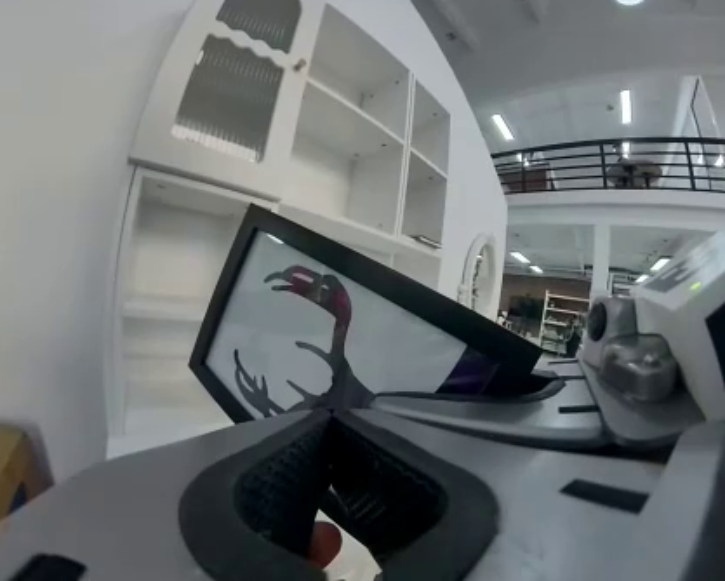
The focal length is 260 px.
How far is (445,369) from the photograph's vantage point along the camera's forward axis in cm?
12.5

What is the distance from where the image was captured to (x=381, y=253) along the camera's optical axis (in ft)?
3.746

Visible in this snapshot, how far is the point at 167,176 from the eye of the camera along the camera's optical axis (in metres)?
0.359

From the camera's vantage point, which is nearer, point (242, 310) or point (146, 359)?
point (242, 310)

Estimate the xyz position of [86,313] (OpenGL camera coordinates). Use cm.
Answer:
(-59.0, -5.8, -38.6)

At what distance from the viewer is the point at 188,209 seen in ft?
1.900

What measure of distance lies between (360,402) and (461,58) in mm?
5672

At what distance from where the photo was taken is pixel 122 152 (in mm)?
421

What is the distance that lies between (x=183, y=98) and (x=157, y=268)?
41.4cm

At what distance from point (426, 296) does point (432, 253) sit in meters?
0.874

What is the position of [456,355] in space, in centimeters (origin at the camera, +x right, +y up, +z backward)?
(4.6, -3.1, -12.3)

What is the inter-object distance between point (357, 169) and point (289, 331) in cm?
91.0

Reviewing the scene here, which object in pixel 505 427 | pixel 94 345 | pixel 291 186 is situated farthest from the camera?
pixel 291 186

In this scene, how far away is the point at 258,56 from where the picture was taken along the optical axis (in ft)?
1.359

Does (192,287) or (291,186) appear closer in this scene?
(192,287)

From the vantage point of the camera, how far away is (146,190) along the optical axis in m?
0.411

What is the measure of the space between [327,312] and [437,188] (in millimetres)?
1025

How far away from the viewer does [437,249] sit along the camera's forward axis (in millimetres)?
984

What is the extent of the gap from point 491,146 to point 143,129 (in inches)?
226.39

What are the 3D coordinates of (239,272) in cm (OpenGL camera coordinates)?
(-9.0, 1.3, -17.8)

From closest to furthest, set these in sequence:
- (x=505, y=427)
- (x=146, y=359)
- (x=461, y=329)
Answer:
1. (x=505, y=427)
2. (x=461, y=329)
3. (x=146, y=359)

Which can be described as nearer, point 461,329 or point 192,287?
point 461,329

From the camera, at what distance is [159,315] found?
1.249ft
